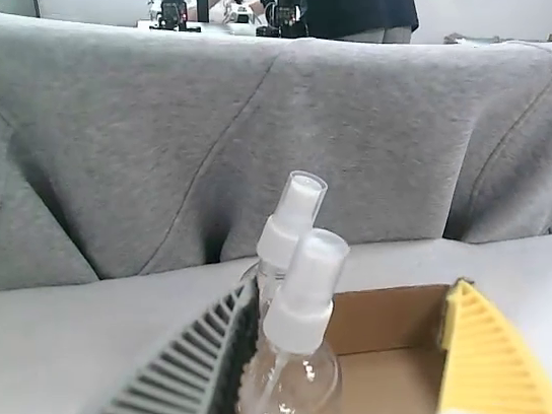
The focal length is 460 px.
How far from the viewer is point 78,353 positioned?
1.076 feet

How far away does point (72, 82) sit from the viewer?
0.303 meters

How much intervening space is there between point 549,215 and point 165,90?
1.262 ft

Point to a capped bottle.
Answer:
(300, 357)

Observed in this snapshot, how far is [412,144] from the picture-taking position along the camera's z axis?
1.229 feet

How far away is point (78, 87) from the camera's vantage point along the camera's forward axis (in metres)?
0.306

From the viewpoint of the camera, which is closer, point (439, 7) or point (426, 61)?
point (426, 61)

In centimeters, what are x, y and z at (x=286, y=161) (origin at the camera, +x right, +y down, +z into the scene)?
(0.9, -3.6, 36.5)

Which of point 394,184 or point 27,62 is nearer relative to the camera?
point 27,62

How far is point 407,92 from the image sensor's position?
13.73 inches

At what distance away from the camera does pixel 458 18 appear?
261.5 centimetres

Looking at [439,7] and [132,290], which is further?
[439,7]

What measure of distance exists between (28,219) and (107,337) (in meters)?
0.108

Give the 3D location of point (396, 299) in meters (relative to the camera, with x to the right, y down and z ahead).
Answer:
(0.079, 0.061, 0.301)

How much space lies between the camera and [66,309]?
0.368 meters

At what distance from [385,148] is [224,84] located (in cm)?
14.2

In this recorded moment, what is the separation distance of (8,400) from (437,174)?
1.175ft

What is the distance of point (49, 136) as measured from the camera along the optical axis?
32.5 cm
